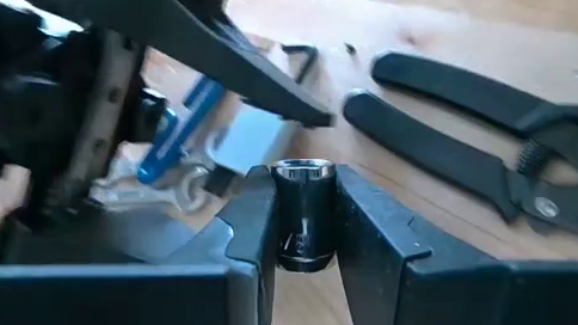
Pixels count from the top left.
1. The small black-silver bar located at (300, 214), left or right of the fingertips, and how much?
0.3cm to the left.
